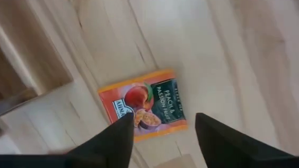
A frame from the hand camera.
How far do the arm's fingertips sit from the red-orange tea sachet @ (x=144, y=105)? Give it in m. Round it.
0.06 metres.
